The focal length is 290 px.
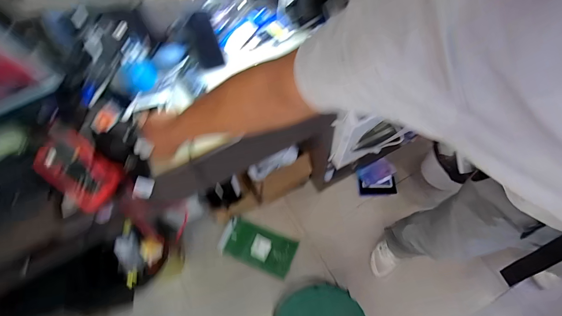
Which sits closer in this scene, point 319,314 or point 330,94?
point 330,94

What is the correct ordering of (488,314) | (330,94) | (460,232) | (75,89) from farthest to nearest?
1. (488,314)
2. (75,89)
3. (460,232)
4. (330,94)

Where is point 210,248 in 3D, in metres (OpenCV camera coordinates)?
(-0.330, 0.424, 1.330)

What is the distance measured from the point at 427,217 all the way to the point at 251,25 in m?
0.749

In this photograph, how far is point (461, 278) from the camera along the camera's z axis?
1.164 meters

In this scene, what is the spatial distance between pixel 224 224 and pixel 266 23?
92.8 centimetres

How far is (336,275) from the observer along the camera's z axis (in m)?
1.247

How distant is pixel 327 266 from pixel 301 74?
1146 mm

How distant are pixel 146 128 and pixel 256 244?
2.890 ft

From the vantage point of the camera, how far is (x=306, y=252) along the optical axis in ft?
4.258

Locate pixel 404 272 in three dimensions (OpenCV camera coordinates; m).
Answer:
(0.525, 0.484, 1.206)

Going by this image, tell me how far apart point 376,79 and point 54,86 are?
2.411 feet

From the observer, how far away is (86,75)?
70.7 cm

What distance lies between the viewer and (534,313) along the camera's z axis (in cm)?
106.8

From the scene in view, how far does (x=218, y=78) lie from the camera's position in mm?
727

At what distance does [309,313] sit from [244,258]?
518 mm

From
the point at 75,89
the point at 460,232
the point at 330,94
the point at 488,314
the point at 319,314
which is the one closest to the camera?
the point at 330,94

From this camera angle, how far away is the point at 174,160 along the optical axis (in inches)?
24.28

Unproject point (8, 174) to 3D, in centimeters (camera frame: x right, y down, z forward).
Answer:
(-61.2, 3.6, 64.0)

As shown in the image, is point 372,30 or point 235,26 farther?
point 235,26

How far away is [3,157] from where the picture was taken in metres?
0.658

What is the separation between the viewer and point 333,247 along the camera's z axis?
4.289 feet
